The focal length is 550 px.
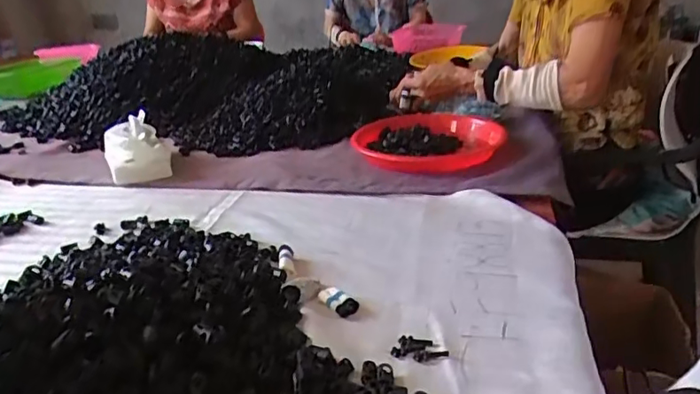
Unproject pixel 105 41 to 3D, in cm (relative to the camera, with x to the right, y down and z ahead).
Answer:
(-105.0, -66.7, 234.7)

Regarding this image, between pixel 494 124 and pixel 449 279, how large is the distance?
1.008ft

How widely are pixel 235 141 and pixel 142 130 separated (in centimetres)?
14.9

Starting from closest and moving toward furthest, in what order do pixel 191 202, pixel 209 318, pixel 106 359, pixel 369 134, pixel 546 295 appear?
pixel 106 359 < pixel 209 318 < pixel 546 295 < pixel 191 202 < pixel 369 134

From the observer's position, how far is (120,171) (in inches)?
32.81

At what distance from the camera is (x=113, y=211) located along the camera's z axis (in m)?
0.759

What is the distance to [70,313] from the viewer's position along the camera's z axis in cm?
39.7

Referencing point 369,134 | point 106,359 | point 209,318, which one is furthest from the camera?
point 369,134

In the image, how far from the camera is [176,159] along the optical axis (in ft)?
3.000

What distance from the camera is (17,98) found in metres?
1.351

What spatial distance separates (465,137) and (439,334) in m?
0.419

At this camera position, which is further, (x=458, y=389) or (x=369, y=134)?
(x=369, y=134)

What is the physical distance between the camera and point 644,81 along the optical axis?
0.778 meters

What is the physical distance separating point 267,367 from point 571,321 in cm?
26.1

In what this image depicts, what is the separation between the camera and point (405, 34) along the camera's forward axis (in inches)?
41.49

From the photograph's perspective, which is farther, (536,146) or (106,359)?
(536,146)

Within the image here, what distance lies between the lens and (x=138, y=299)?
0.425 meters

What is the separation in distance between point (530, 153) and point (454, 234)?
0.749ft

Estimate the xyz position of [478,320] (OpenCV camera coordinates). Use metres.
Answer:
(0.114, 0.109, 0.483)

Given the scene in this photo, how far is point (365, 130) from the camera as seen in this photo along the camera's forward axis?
2.714 ft

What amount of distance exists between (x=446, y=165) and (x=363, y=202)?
0.120 meters

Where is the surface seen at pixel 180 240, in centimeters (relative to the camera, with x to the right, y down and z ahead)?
(-19.7, 5.0, 63.6)
